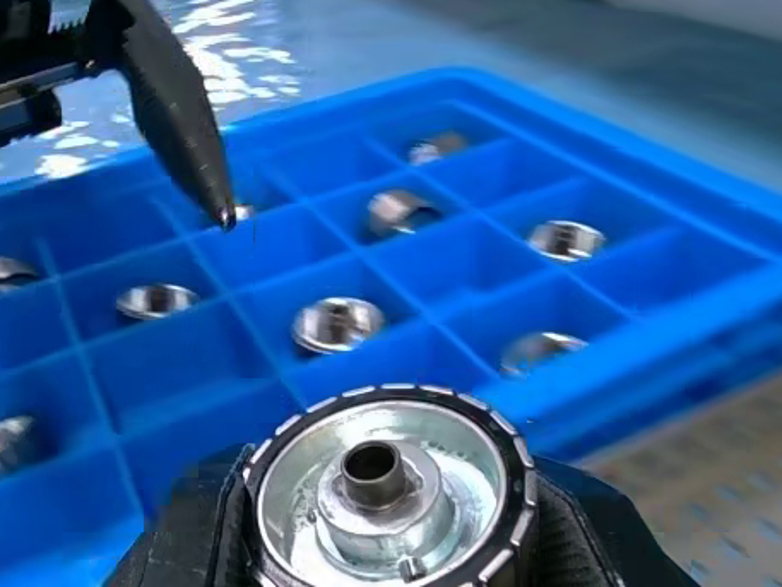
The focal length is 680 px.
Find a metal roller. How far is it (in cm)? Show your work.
Pixel: (394, 493)
Edges: (250, 546), (529, 546)
Apparent size = 529 - 250 = 279 px
Physical size ≈ 3.3 cm
Distance from the camera = focal length * physical size / apparent size = 680 * 3.3 / 279 = 8.0 cm
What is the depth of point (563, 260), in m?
0.268
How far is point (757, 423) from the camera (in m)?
0.216
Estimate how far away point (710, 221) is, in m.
0.244
